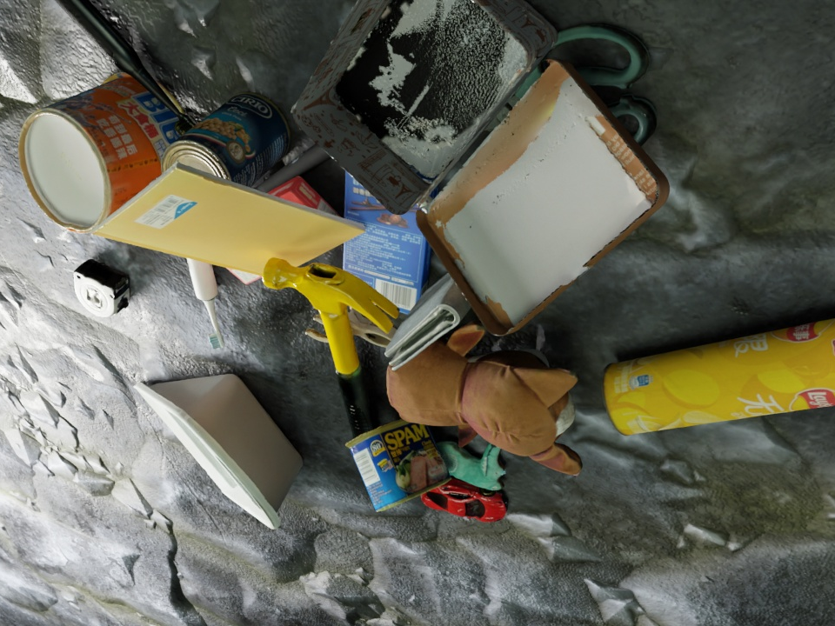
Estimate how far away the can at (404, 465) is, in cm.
88.4
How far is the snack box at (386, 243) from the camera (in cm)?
77.0
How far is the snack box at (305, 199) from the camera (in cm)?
82.1
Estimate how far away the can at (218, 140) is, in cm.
73.7
